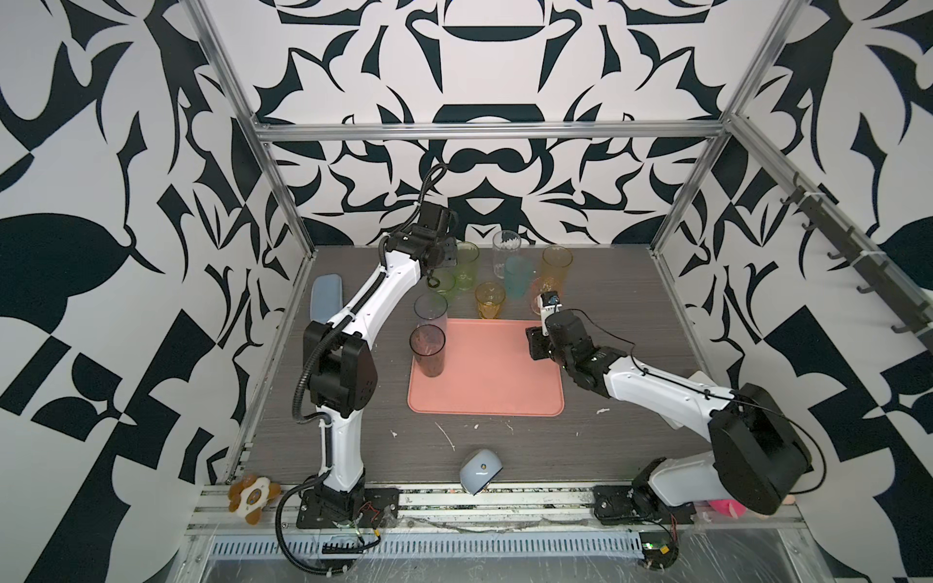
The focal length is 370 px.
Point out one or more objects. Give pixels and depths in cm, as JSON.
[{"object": "grey computer mouse", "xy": [478, 469], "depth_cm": 71.5}, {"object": "short amber glass", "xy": [490, 297], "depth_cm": 107.6}, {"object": "brown plush toy", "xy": [248, 496], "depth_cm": 74.0}, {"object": "teal dimpled tumbler", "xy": [518, 269], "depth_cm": 105.9}, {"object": "short pink glass", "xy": [543, 285], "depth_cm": 106.4}, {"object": "clear tall glass", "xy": [505, 246], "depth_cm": 115.0}]
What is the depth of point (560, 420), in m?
0.875
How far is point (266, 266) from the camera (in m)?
1.032
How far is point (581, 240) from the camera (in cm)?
127.1
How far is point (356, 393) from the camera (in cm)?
53.1
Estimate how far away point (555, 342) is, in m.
0.706
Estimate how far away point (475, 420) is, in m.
0.876
